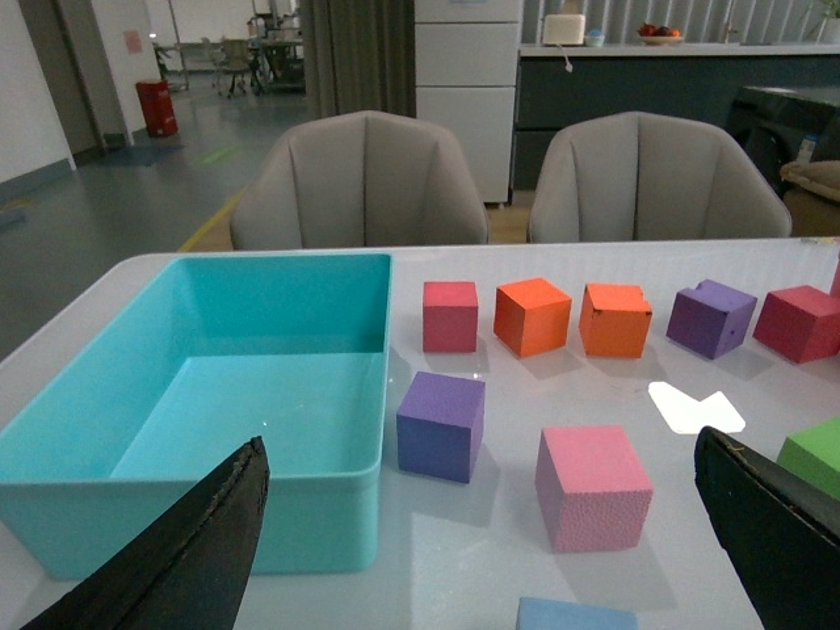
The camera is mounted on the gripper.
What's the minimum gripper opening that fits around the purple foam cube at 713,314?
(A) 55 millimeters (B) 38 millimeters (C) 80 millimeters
C
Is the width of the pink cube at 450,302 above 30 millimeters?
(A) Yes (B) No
A
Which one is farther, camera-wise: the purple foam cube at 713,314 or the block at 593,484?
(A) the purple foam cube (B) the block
A
